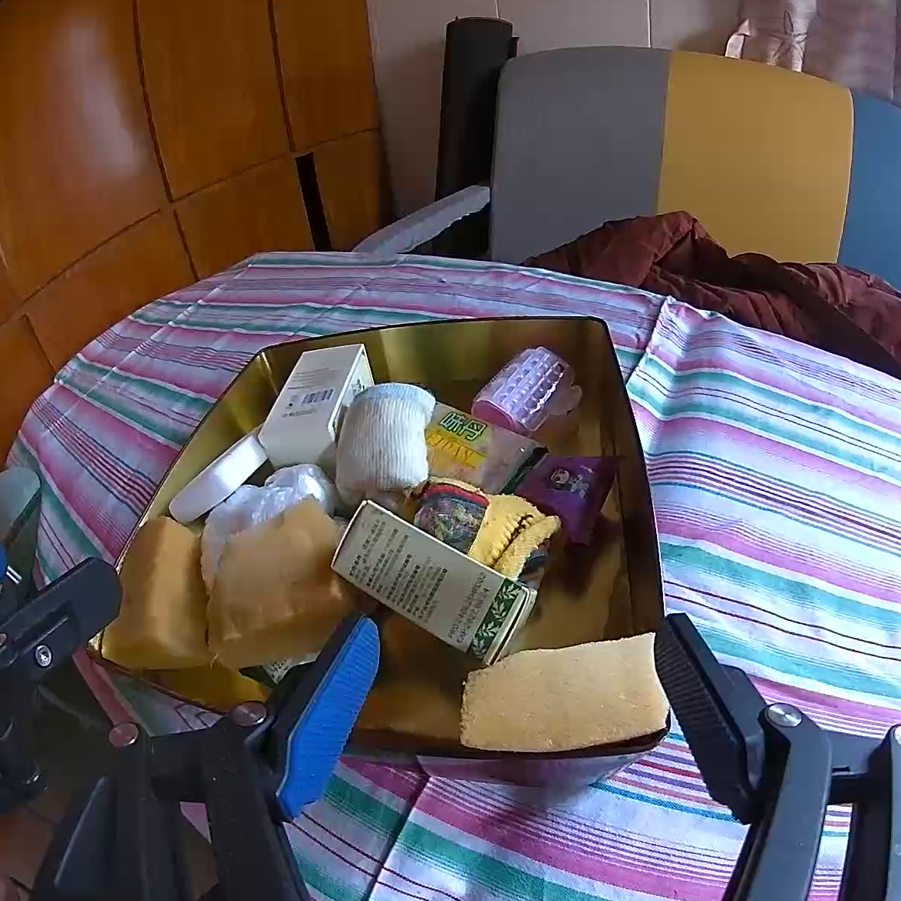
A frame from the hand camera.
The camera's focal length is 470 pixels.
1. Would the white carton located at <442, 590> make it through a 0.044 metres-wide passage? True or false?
true
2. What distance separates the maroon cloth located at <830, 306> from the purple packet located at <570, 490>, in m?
Around 0.450 metres, point to point.
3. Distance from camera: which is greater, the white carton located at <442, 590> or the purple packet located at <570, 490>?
The purple packet.
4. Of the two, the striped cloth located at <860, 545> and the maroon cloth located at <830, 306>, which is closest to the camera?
The closer one is the striped cloth.
